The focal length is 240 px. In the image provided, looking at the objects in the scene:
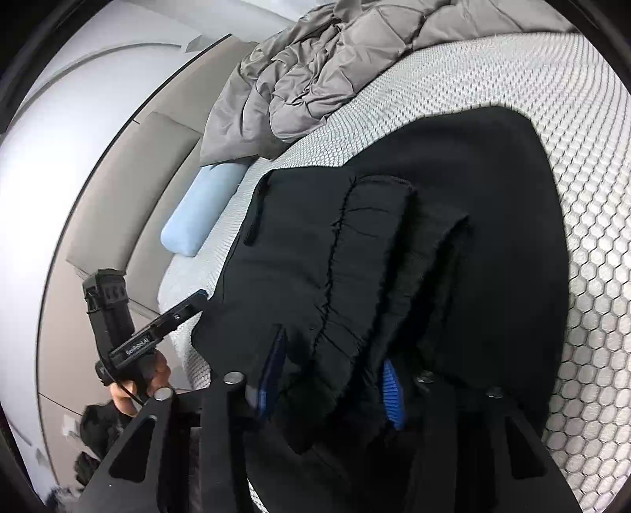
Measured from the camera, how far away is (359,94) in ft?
1.306

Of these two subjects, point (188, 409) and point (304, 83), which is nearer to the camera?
point (188, 409)

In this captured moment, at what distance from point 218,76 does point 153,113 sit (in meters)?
0.517

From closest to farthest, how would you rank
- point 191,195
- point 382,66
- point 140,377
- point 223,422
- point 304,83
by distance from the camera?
1. point 223,422
2. point 140,377
3. point 382,66
4. point 304,83
5. point 191,195

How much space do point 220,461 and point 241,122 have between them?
916 mm

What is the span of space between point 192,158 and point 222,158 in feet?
1.607

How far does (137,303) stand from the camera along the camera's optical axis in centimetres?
92.3

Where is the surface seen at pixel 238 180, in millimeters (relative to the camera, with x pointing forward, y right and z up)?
(835, -323, 340)

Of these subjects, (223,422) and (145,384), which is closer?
(223,422)

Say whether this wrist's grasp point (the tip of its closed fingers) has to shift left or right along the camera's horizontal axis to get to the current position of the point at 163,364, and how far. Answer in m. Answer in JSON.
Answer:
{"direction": "left", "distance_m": 0.218}

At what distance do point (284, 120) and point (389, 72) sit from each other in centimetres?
28.7

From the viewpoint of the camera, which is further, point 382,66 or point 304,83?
point 304,83

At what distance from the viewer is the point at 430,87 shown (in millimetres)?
237

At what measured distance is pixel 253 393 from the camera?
0.236 feet

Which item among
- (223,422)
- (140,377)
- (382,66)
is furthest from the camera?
(382,66)

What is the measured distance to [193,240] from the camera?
75.9 cm

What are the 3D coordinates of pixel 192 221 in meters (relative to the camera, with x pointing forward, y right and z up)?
(0.767, -0.469, 0.176)

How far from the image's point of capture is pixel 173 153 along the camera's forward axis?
40.97 inches

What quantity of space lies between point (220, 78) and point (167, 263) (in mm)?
1266

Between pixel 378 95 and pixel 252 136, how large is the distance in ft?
1.671

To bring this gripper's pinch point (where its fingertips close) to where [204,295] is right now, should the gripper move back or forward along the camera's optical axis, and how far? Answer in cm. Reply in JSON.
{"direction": "forward", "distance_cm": 15.2}

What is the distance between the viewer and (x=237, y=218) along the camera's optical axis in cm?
60.7

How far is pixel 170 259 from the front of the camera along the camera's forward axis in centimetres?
104.1

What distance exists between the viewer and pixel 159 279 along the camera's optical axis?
39.61 inches

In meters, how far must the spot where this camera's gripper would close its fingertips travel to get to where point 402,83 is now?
0.400

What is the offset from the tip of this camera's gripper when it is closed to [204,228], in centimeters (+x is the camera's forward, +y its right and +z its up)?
(64.0, -42.1, 18.4)

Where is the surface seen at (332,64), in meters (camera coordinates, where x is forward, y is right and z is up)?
(0.413, 0.020, 0.476)
